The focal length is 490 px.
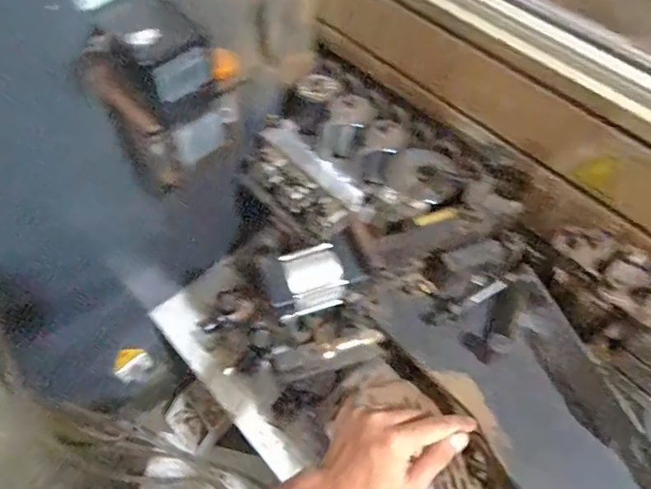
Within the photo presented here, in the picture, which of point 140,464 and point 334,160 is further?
point 140,464

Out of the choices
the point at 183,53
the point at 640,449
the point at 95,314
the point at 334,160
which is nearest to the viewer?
the point at 183,53

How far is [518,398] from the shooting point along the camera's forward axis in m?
0.620

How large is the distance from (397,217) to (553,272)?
0.684 ft

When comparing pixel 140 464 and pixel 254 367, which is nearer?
pixel 254 367

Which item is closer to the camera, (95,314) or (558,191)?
(558,191)

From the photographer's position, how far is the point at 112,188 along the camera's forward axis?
0.792 m

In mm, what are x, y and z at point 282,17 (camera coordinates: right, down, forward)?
(-63, -320, 703)

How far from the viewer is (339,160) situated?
0.816 meters

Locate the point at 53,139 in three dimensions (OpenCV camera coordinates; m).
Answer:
(-0.383, -0.148, 0.659)

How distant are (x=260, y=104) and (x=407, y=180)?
0.912 ft

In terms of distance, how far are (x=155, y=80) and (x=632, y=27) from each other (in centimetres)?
246.2

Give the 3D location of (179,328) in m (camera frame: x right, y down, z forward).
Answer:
(-0.303, 0.174, 0.987)

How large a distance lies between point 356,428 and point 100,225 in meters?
0.594

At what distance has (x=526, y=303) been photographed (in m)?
0.647

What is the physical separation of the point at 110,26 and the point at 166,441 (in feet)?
4.146

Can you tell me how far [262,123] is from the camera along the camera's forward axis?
855 mm

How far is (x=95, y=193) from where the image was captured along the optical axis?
776mm

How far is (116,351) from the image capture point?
97.7 centimetres

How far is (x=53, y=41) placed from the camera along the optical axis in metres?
0.541

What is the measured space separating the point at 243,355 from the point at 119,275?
0.282 meters

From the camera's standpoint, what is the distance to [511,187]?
0.688m

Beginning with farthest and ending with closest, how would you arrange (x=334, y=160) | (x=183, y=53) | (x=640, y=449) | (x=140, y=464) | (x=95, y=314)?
(x=140, y=464), (x=95, y=314), (x=334, y=160), (x=640, y=449), (x=183, y=53)
